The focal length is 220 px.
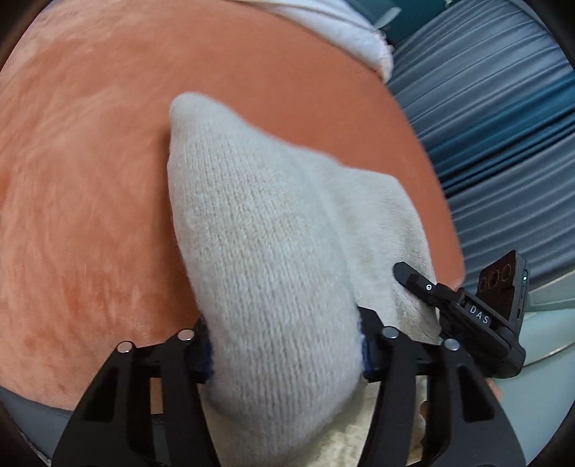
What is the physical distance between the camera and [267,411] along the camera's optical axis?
0.063 m

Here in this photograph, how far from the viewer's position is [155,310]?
13.5 cm

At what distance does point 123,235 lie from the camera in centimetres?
13.4

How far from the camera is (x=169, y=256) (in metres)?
0.154

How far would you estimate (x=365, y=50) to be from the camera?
90.2 centimetres

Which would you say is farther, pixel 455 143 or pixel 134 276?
pixel 455 143

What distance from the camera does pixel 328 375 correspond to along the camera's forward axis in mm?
67

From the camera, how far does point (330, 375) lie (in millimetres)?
67

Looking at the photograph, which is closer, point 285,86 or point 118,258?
point 118,258

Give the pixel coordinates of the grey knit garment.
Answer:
(272,230)

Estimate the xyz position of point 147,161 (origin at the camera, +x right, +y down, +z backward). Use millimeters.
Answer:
(-125, -65, -161)

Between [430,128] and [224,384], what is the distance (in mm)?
1863

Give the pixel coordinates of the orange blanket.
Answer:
[90,179]

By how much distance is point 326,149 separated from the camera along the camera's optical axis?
0.339 m

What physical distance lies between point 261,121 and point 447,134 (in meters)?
1.615

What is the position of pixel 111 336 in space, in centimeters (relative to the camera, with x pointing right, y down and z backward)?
(-12.5, 7.4, -10.8)

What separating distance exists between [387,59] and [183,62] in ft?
4.764

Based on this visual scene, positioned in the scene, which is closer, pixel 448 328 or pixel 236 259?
pixel 236 259

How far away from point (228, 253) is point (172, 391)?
58mm
